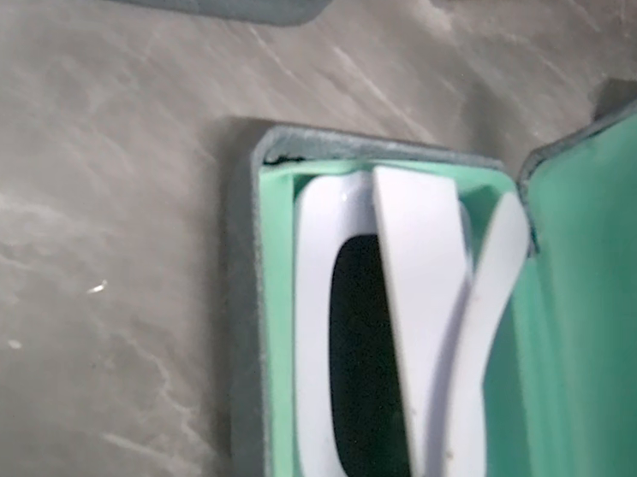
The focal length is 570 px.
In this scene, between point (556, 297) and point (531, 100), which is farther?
point (531, 100)

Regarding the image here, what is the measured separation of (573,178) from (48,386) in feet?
0.35

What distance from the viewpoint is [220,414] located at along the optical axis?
0.357ft

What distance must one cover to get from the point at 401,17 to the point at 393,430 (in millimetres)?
98

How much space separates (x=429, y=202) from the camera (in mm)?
114

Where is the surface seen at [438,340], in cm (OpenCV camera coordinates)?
(2.1, 1.7, 10.3)

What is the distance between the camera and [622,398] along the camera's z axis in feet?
0.36

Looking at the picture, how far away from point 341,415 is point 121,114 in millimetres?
69

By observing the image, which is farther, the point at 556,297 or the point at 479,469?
the point at 556,297

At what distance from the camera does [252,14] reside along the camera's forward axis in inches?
5.03

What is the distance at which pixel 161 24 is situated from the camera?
121 mm

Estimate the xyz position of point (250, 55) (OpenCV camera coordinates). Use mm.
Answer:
(-16, -37, 129)

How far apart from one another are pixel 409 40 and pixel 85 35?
79 mm

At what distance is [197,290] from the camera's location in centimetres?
11.2

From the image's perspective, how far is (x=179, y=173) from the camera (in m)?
0.12

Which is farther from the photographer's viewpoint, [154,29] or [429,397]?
[154,29]

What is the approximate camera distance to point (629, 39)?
19.6cm

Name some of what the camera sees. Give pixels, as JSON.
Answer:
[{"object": "glasses case", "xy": [245, 350]}]
